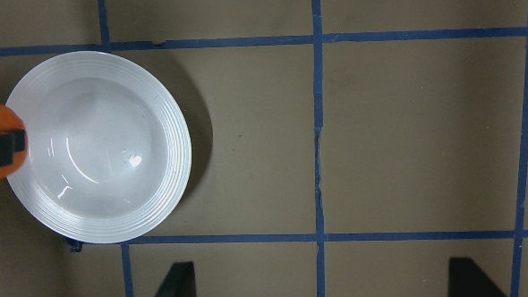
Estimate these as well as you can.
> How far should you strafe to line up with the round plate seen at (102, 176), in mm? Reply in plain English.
The left/right displacement of the round plate seen at (102, 176) relative to the tool tip is 237 mm left.
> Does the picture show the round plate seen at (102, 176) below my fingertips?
No.
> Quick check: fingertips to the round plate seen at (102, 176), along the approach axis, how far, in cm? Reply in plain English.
Looking down the gripper's axis, the fingertips are behind the round plate seen at (102, 176) by 33.7 cm.
